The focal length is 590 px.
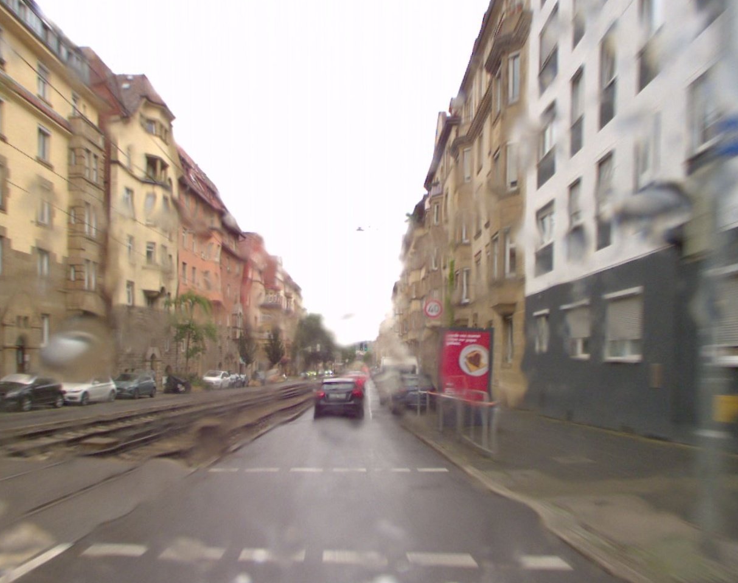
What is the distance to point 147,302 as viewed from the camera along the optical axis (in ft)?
149

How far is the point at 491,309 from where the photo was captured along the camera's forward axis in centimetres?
2778

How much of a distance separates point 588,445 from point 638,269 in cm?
426

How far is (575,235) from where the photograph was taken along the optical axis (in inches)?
673

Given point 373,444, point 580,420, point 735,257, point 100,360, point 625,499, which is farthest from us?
point 100,360

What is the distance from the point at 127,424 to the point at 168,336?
3737 cm

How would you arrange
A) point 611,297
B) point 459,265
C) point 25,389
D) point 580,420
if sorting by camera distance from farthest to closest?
point 459,265
point 25,389
point 580,420
point 611,297

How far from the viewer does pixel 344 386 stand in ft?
63.5

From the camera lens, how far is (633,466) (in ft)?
27.1

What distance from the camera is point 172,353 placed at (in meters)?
51.0

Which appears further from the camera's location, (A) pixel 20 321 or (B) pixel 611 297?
(A) pixel 20 321

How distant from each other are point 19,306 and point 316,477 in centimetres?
2605

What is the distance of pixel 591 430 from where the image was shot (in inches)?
528

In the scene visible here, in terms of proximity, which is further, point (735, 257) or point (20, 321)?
point (20, 321)

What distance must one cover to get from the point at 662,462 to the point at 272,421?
11571 millimetres

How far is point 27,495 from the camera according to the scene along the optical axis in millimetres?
6508

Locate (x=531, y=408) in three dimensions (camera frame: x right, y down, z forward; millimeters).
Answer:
(5480, 4048, 20527)

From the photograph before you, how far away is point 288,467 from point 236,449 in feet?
9.72

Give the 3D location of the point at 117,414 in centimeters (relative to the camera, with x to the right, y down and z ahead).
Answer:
(-878, 421, 1941)

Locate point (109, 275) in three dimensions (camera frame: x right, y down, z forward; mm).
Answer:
(-18152, -1031, 40010)

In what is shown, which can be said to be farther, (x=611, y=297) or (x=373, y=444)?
(x=611, y=297)

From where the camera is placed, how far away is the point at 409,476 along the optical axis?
8347 millimetres

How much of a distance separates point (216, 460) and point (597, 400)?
31.4 feet
